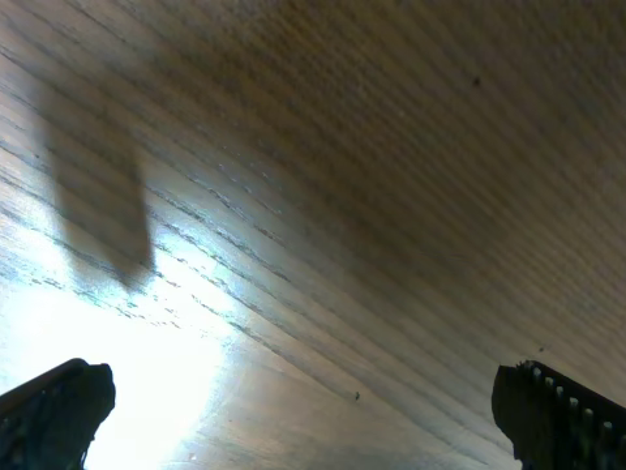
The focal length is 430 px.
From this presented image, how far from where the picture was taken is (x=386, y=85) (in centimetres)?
10.6

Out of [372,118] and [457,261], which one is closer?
[372,118]

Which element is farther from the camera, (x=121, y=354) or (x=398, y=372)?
(x=398, y=372)

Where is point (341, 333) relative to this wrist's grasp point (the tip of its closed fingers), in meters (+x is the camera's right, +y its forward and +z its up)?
(0.011, 0.038, 0.003)

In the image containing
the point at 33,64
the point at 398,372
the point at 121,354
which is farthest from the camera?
the point at 398,372

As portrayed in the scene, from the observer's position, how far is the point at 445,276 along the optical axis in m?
0.13

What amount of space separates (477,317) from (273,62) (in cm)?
10.2

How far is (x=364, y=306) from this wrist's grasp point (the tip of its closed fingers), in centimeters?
4.2

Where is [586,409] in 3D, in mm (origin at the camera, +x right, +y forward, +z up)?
(47, 73, -30)

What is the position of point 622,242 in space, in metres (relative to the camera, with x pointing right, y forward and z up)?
(0.101, 0.139, -0.002)

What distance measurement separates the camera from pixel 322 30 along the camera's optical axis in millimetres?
98

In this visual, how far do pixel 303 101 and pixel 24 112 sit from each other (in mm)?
64

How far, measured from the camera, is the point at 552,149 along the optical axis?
121 millimetres

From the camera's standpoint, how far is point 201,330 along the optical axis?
124 mm

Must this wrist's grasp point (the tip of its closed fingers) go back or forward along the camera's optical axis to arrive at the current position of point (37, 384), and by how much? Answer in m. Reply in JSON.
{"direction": "back", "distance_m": 0.019}

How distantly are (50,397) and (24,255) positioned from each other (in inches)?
1.81

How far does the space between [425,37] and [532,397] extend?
8.5 centimetres

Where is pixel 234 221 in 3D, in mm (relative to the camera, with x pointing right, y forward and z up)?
(-21, 113, 4)

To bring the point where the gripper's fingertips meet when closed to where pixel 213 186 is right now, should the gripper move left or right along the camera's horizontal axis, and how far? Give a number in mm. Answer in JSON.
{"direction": "left", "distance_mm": 23}

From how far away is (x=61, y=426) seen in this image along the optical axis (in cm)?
8.2

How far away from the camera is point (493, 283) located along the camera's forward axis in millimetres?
136

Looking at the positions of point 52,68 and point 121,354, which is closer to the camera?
point 52,68

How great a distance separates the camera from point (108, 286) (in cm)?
11.4

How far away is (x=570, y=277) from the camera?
0.14 meters

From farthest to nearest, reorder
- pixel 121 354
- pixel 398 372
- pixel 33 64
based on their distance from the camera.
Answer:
pixel 398 372, pixel 121 354, pixel 33 64

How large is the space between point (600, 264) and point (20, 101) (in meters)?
0.17

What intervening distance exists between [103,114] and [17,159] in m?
0.02
